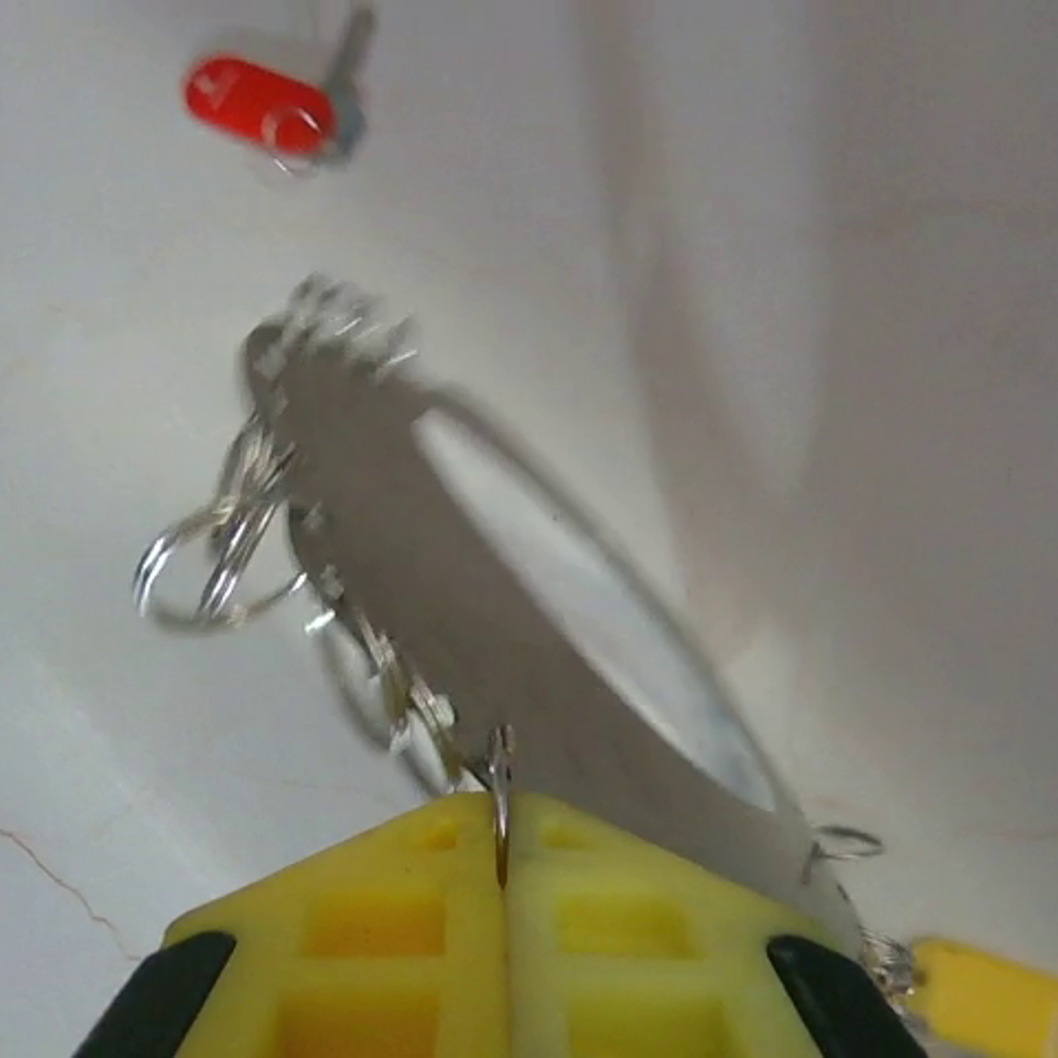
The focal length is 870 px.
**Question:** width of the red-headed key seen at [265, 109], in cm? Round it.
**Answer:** 2 cm

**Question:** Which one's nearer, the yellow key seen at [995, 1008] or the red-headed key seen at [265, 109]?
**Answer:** The nearer one is the yellow key.

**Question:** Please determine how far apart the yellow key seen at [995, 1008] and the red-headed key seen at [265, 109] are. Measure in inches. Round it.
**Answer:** 12 in or so.

